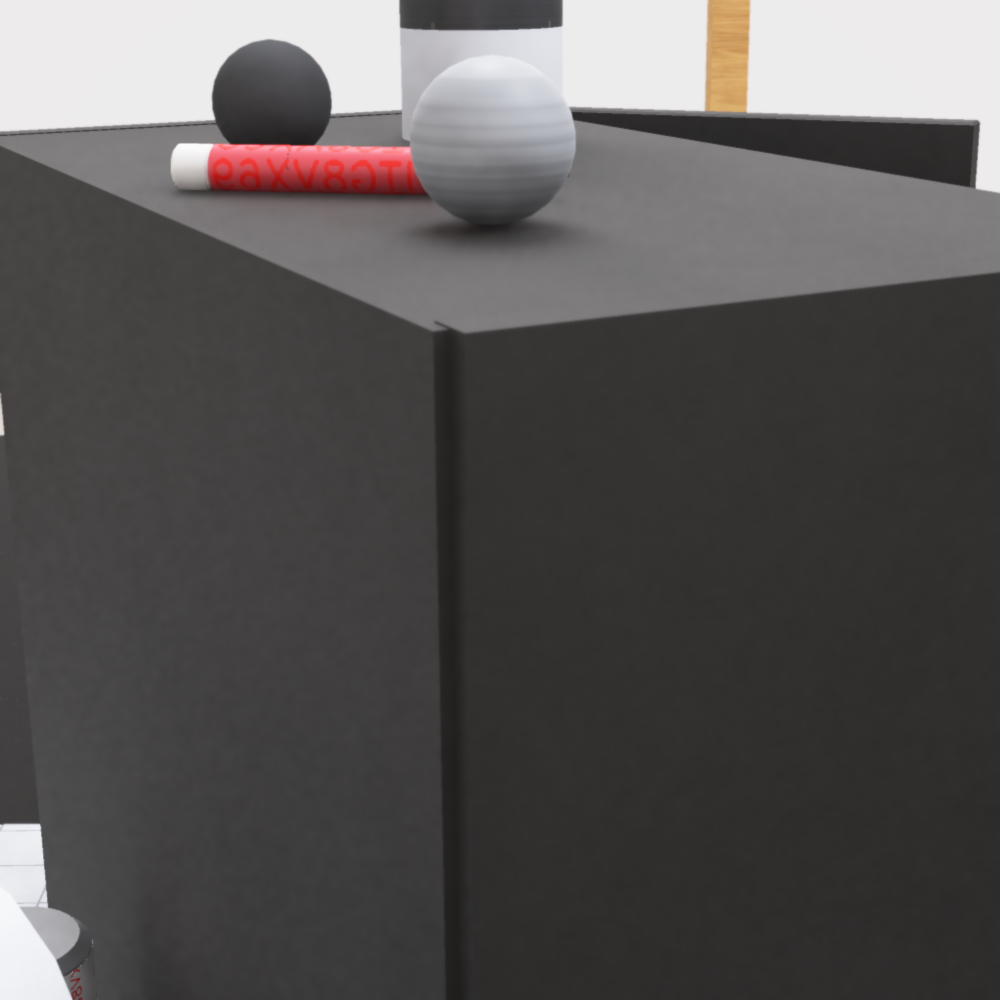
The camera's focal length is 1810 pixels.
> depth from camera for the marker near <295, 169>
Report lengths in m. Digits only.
0.527
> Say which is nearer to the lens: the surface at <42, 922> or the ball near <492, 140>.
ball near <492, 140>
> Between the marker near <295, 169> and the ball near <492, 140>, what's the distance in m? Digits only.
0.100
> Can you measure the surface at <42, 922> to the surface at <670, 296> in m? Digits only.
0.383
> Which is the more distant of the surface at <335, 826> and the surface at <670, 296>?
surface at <335, 826>
